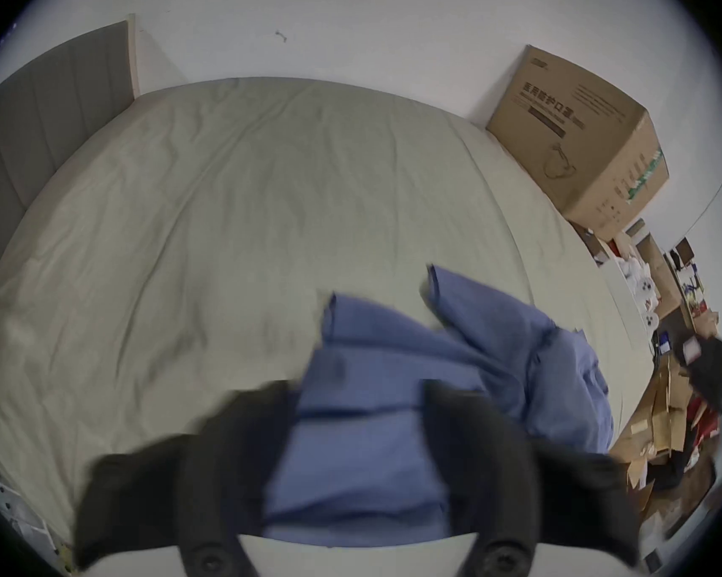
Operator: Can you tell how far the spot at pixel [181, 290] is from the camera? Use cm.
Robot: Estimated at 18.8 centimetres.
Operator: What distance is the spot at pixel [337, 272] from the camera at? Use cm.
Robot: Roughly 24.3 centimetres from the viewpoint.
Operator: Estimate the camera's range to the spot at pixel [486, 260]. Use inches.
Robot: Roughly 12.6 inches from the viewpoint.
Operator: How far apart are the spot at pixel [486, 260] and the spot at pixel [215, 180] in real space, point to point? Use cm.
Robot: Looks like 39.9 centimetres.
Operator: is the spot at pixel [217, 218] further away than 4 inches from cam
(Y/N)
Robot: Y
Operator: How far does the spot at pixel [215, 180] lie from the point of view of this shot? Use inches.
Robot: Looks like 10.5 inches.
